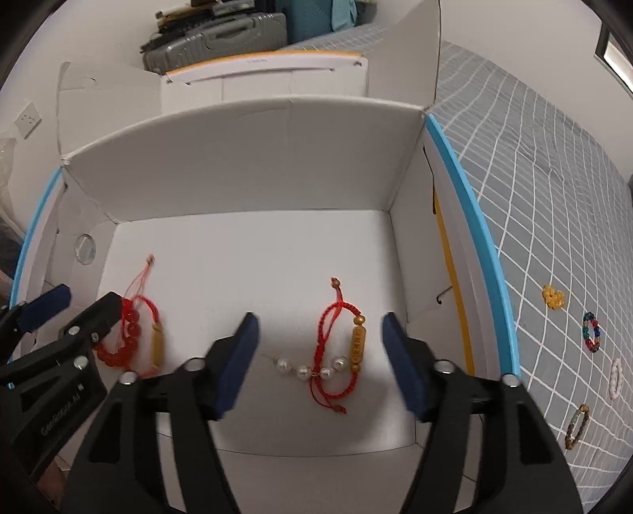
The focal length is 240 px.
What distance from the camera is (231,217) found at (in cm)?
22.9

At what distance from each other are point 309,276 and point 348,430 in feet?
0.432

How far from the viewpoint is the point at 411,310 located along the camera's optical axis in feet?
0.597

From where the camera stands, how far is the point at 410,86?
15.7 cm

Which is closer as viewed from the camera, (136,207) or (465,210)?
(465,210)

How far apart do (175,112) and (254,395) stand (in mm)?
218

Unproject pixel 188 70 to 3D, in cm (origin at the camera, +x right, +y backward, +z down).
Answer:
(-21.8, -26.4, -30.5)

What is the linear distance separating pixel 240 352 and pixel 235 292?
0.118m

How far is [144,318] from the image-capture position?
17.9 cm

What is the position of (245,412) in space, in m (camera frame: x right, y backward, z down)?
(-0.059, -0.154, 0.119)

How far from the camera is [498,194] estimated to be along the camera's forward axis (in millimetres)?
276

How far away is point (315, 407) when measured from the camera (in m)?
0.158

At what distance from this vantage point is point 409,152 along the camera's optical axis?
0.168m

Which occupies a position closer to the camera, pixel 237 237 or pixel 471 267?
pixel 471 267

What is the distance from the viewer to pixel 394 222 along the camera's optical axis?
8.82 inches

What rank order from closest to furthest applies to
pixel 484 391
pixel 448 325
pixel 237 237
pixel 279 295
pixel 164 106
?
1. pixel 484 391
2. pixel 448 325
3. pixel 279 295
4. pixel 237 237
5. pixel 164 106

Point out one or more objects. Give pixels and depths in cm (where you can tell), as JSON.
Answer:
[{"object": "bedspread", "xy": [554, 178]}, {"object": "pearl strand", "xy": [307, 368]}, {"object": "white box", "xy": [253, 166], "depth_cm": 18.0}]

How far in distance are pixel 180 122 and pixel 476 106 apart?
64.3 centimetres
